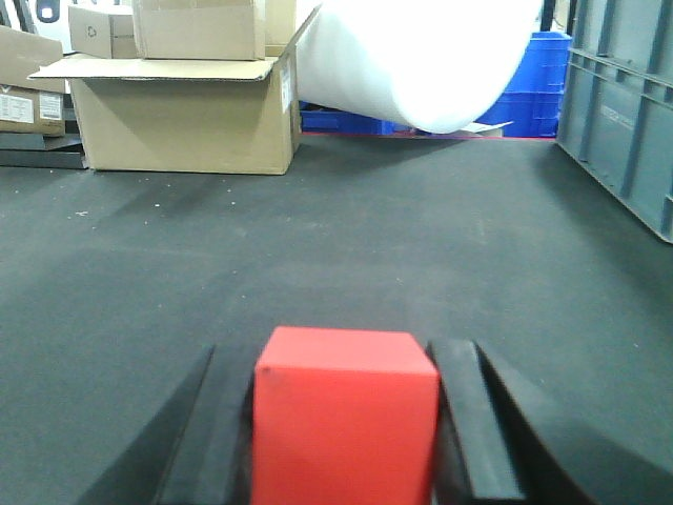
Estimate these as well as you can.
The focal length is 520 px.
The spot at pixel [551, 311] sits 65.0 centimetres from the camera.
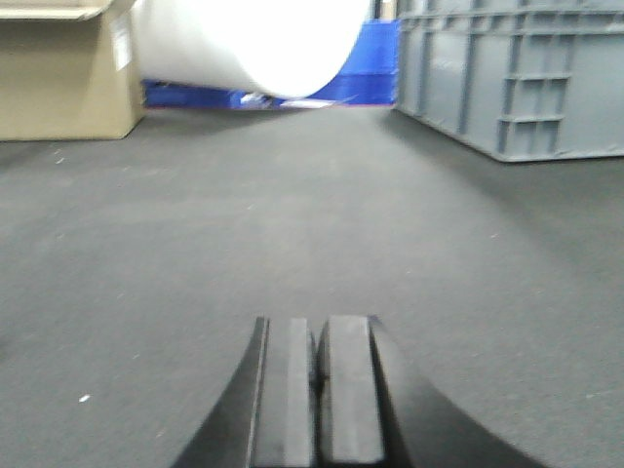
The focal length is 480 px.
The spot at pixel [247, 29] sits 103.8 centimetres from the camera.
